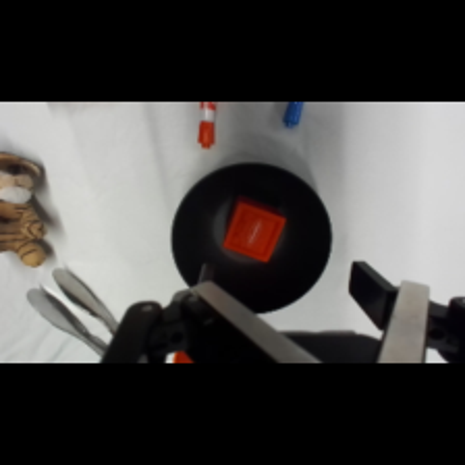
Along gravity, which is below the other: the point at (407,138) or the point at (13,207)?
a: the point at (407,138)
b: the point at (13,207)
a
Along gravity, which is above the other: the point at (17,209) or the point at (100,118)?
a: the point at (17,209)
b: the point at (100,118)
a
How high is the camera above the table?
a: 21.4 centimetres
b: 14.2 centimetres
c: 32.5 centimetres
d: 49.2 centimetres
c
